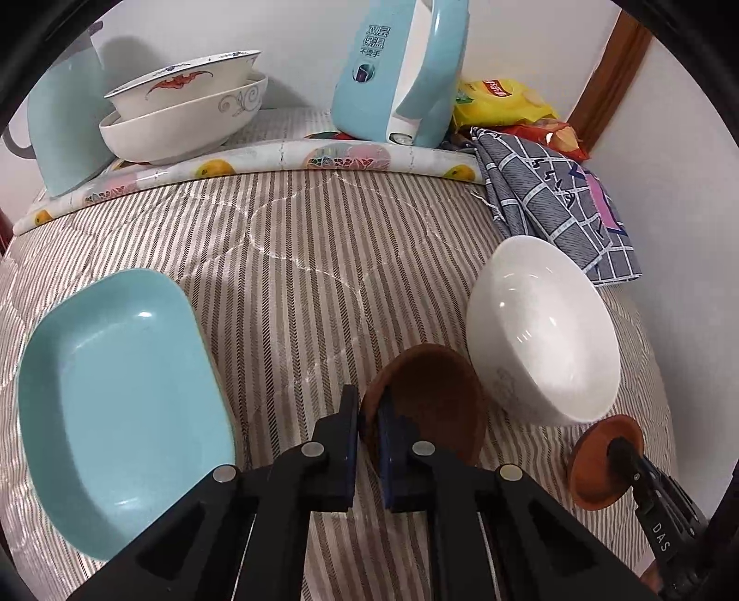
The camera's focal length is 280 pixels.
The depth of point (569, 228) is 19.6 cm.
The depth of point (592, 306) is 15.9 cm.
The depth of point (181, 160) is 19.6 cm.
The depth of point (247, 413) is 13.6 cm.
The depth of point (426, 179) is 26.7 cm.
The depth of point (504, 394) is 12.9 cm.
